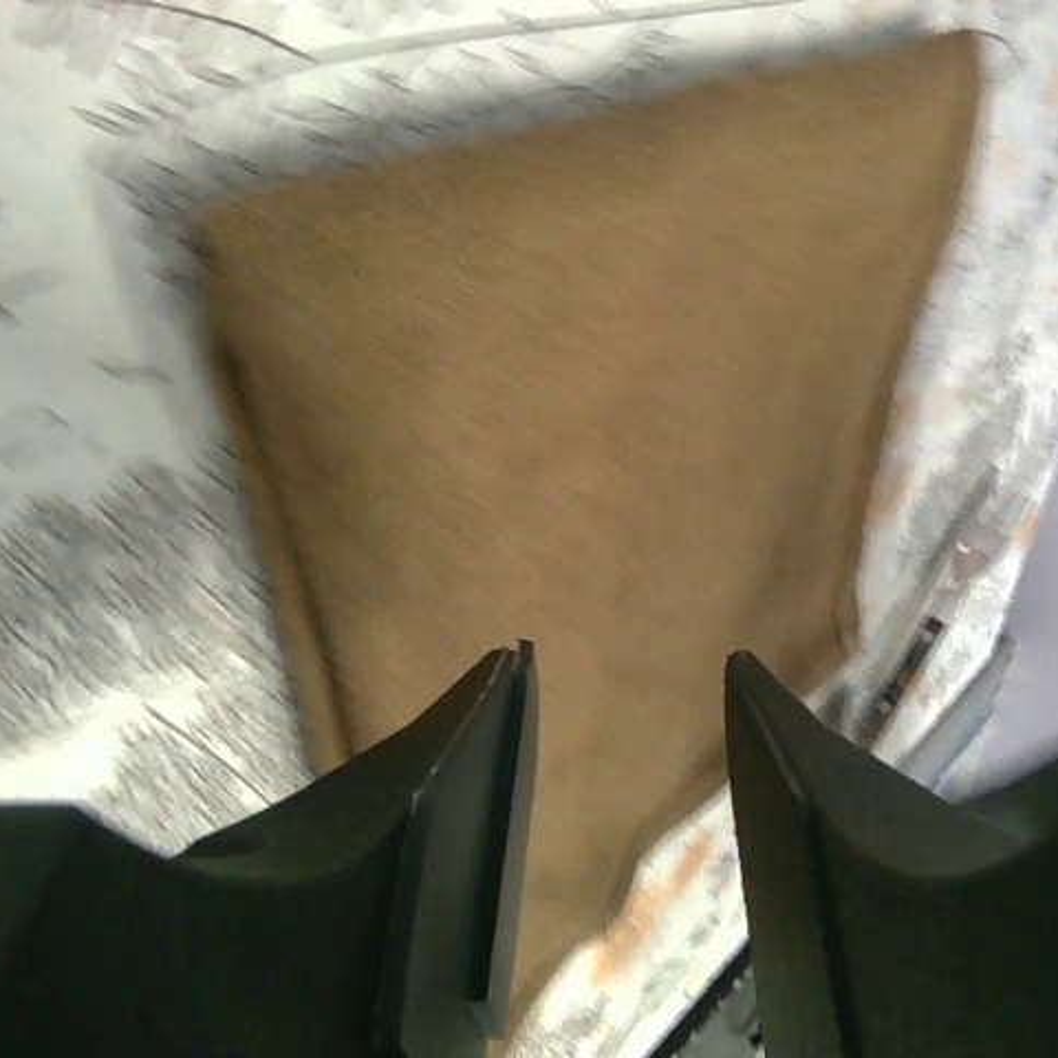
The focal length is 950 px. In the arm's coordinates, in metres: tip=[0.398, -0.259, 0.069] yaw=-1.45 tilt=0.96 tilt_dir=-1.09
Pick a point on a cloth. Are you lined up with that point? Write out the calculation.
Cloth: at (565, 325)
Going straight down, the gripper lands at: (415, 553)
Gap right in the picture ≈ 0.042 m
Gap up in the picture ≈ 0.032 m
Picture right, in the arm's axes = (cos(yaw), sin(yaw)) = (cos(-1.45), sin(-1.45)) = (0.121, -0.993)
Picture up, in the arm's axes = (-sin(yaw), cos(yaw)) = (0.993, 0.121)
Move = gap right · picture right + gap up · picture up = 0.042 · (0.121, -0.993) + 0.032 · (0.993, 0.121) = (0.037, -0.038) m
New position = tip + move = (0.398, -0.259) + (0.037, -0.038) = (0.435, -0.297) m
Length of the move = √(0.037² + (-0.038)²) = 0.053 m
Lined up (within 0.02 m)? 0.053 ≥ 0.02, so no
